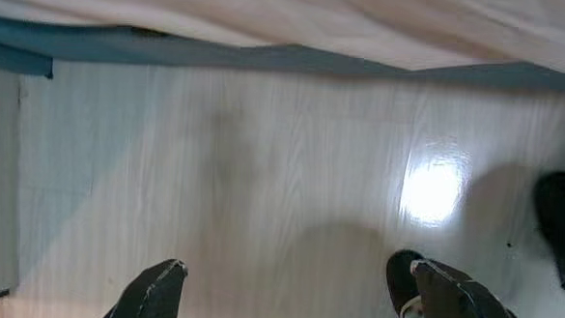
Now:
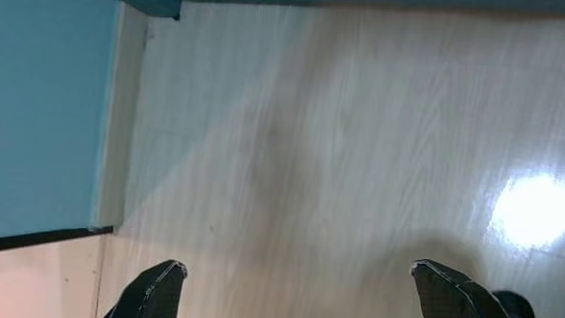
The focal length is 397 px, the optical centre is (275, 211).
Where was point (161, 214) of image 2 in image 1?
[58, 270]
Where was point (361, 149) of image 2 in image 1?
[239, 197]
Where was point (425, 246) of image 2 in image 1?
[303, 279]
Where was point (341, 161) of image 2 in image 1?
[223, 209]
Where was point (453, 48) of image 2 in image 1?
[306, 104]
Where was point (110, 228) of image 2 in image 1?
[5, 292]
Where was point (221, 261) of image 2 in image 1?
hidden
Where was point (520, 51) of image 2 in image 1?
[359, 106]
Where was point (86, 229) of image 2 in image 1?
out of view
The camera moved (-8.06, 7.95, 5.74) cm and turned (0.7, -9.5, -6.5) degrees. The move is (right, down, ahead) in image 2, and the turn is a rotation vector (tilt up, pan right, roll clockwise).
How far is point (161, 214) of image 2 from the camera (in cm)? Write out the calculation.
Match in image 1: (58, 270)
Lens distortion: small
With the camera's turn undone = (58, 270) rotated by (-0.7, 9.5, 6.5) degrees = (132, 251)
Parallax in y = 251 - 214 = 37 px
Pixels from centre = 251 - 211 = 40 px
Depth = (focal length * move down - pixels from centre * move ahead) / parallax = (397 * 7.95 - 40 * 5.74) / 37 = (3156.15 - 229.6) / 37 = 2926.55 / 37 = 79.1 cm
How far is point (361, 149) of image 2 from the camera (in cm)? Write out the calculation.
Match in image 1: (239, 197)
Lens distortion: small
With the camera's turn undone = (239, 197) rotated by (-0.7, 9.5, 6.5) degrees = (306, 202)
Parallax in x = 306 - 361 = -55 px
Pixels from centre = 306 - 275 = 31 px
Depth = (focal length * move right - pixels from centre * move ahead) / parallax = (397 * (-8.06) - 31 * 5.74) / (-55) = (-3199.82 - 177.94) / (-55) = -3377.76 / (-55) = 61.4 cm
